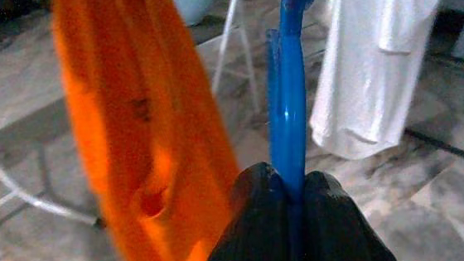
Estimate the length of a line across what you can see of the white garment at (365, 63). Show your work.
Real size ≈ 24.4 cm
Endpoints: (325, 56), (418, 74)
Size in pixels = √((418 - 325)² + (74 - 56)²) = 95 px
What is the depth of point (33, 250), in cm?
92.9
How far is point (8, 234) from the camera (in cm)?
96.4
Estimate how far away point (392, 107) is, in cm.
89.4
